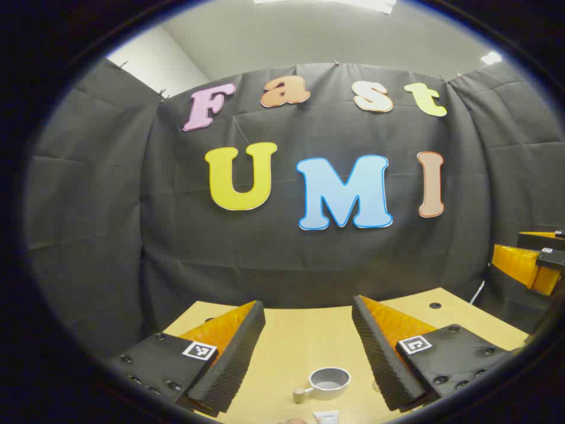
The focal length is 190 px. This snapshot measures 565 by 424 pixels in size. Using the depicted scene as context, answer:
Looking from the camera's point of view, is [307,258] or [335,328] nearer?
[335,328]

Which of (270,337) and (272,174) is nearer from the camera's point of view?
(270,337)

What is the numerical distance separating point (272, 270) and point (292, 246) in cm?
12.5

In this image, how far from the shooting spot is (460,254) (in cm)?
49.1

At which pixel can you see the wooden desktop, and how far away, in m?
[303, 345], 0.376 m

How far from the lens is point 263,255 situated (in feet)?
2.068

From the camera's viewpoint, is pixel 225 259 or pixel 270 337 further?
pixel 225 259

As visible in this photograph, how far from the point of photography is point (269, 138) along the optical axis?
61.3 centimetres

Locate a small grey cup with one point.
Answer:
(329,381)

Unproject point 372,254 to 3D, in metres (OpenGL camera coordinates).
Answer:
(0.310, -0.170, -0.576)

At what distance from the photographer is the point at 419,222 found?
0.538 meters

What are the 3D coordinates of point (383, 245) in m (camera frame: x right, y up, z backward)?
(0.349, -0.135, -0.571)

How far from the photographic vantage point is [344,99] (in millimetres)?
569

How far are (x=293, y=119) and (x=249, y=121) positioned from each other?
169 millimetres

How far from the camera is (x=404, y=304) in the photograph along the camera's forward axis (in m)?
0.492

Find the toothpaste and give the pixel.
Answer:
(326, 417)

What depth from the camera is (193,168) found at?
66.6 cm

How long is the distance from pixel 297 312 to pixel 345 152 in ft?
2.121

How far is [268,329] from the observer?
0.460 metres

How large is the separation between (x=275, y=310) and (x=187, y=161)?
2.402 feet
